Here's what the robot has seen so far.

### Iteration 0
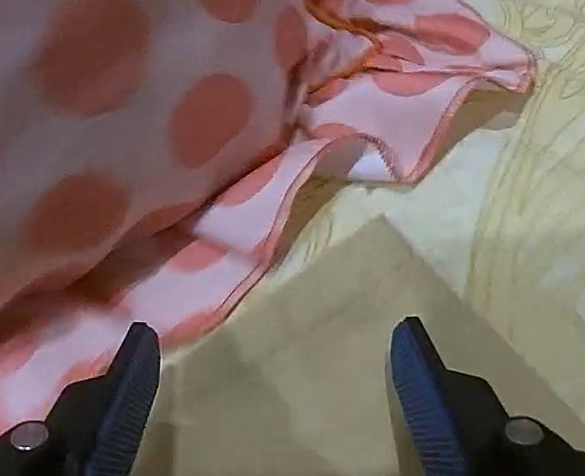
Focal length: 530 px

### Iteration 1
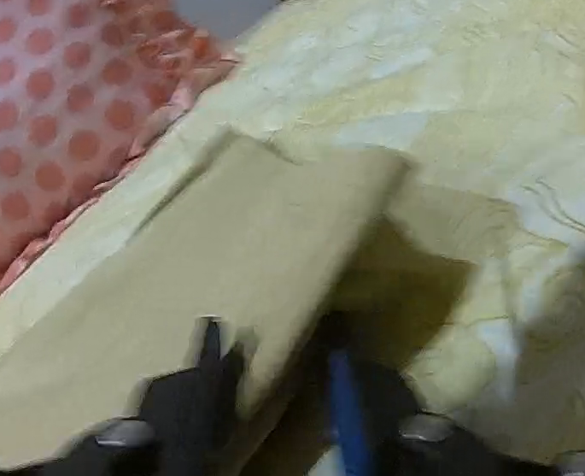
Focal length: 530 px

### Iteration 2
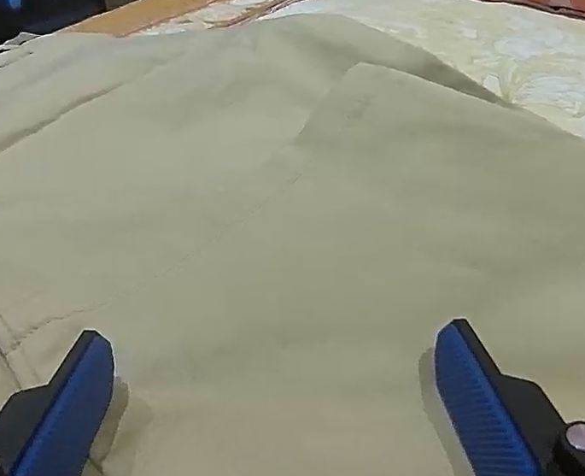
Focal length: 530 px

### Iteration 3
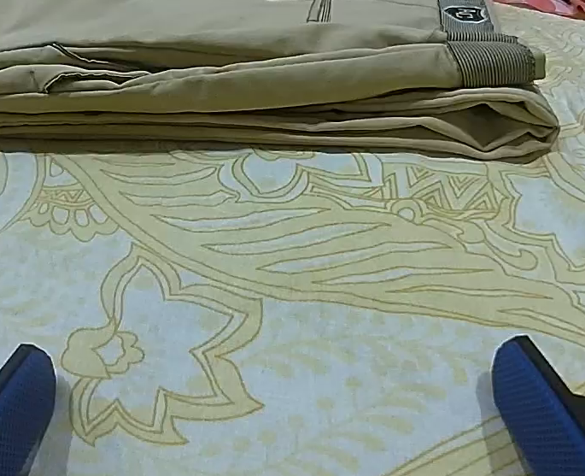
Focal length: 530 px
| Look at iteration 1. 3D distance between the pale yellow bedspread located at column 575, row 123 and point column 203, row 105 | 32 cm. |
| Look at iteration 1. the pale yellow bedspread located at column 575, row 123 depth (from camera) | 13 cm. |
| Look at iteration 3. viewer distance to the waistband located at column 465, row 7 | 27 cm. |
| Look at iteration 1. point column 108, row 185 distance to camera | 43 cm. |
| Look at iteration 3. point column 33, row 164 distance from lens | 18 cm. |
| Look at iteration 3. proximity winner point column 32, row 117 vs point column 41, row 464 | Point column 41, row 464. |
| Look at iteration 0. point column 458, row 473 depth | 7 cm. |
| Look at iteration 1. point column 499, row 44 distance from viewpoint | 18 cm. |
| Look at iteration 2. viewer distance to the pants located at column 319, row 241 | 16 cm. |
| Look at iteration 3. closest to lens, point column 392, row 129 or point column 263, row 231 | Point column 263, row 231. |
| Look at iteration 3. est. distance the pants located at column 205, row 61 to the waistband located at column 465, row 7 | 17 cm. |
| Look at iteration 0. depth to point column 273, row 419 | 13 cm. |
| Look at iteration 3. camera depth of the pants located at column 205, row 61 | 19 cm. |
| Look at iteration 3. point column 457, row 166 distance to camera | 18 cm. |
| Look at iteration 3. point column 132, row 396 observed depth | 11 cm. |
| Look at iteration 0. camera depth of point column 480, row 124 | 16 cm. |
